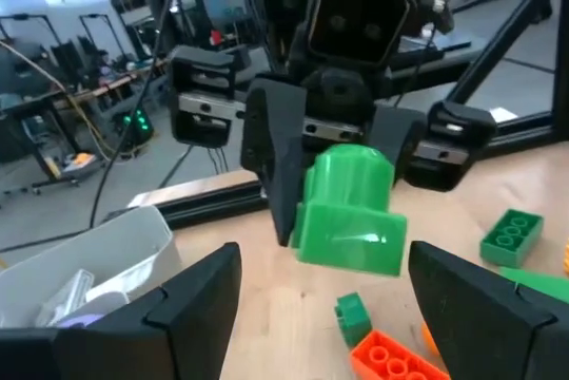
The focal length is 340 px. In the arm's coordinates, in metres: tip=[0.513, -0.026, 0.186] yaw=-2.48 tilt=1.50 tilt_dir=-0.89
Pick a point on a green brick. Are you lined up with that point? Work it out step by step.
Green brick: at (507, 243)
Going straight down, the gripper lands at: (322, 252)
Gap right in the image ≈ 0.152 m
Gap up in the image ≈ 0.173 m
Image right, in the arm's axes = (cos(yaw), sin(yaw)) = (cos(-2.48), sin(-2.48)) = (-0.789, -0.614)
Image up, in the arm's axes = (-sin(yaw), cos(yaw)) = (0.614, -0.789)
Move = gap right × image right + gap up × image up = 0.152 × (-0.789, -0.614) + 0.173 × (0.614, -0.789) = (-0.014, -0.230) m
New position = tip + move = (0.513, -0.026) + (-0.014, -0.230) = (0.499, -0.256) m
Length of the move = √((-0.014)² + (-0.230)²) = 0.230 m
Lined up (within 0.02 m)? 0.230 ≥ 0.02, so no
